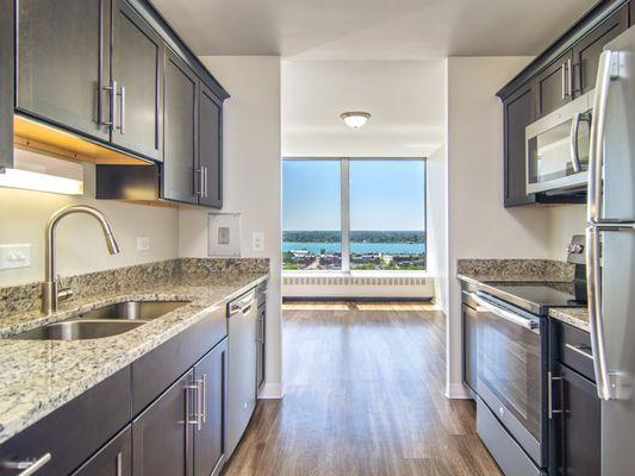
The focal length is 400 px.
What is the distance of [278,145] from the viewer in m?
3.08

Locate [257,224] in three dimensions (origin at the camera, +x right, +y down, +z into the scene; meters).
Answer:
(-0.45, -0.11, 3.08)

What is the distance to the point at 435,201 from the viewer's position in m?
6.90

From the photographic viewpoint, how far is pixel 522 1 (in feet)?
7.70

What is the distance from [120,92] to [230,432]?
1.72 m

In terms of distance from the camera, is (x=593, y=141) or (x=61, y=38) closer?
(x=593, y=141)

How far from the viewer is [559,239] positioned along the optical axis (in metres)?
2.90

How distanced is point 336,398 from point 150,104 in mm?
2355

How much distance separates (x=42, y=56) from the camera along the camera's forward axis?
1.18m

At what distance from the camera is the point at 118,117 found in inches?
62.3

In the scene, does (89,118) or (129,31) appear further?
(129,31)

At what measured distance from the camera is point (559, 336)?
1683 mm

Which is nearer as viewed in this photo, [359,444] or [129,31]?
[129,31]

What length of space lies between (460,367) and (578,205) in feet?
4.63

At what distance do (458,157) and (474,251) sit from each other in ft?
2.40

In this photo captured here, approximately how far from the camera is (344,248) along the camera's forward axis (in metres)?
7.45

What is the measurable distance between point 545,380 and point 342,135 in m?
4.55

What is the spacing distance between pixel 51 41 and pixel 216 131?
1.71 meters

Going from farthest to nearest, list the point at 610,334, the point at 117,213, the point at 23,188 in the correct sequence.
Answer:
the point at 117,213 → the point at 23,188 → the point at 610,334

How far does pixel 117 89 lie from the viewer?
1571 mm

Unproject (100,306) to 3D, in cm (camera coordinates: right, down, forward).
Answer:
(-96, 30, 179)

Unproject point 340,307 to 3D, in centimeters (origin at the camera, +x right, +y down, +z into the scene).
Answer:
(38, 116, 666)

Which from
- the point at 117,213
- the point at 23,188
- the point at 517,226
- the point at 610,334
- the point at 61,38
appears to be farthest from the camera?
the point at 517,226
